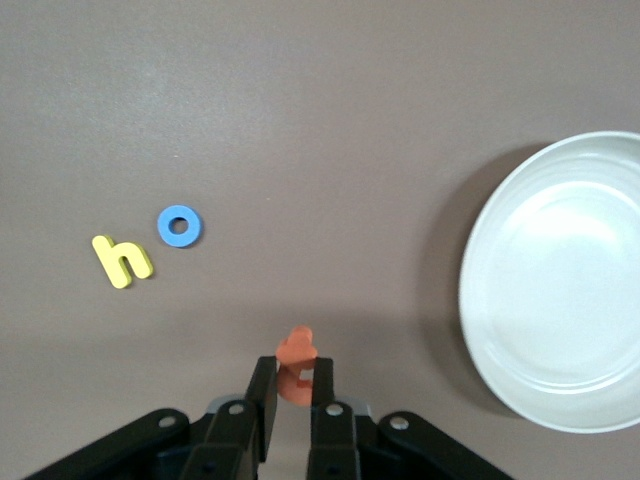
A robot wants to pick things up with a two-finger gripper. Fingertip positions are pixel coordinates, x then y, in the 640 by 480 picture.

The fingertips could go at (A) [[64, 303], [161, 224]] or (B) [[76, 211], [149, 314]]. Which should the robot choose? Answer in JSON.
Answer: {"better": "B", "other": "blocked"}

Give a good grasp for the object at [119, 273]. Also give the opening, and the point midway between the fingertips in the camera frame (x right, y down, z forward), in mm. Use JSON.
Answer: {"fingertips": [[80, 224], [167, 289]], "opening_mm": 64, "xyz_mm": [-121, 10, 235]}

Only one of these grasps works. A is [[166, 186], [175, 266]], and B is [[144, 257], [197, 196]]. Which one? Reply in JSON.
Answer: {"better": "A", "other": "blocked"}

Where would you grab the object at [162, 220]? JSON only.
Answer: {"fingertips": [[176, 189], [186, 262]]}

